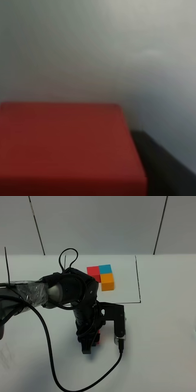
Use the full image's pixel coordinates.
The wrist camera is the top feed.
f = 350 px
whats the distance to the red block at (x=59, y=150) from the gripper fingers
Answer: 1.2 inches.
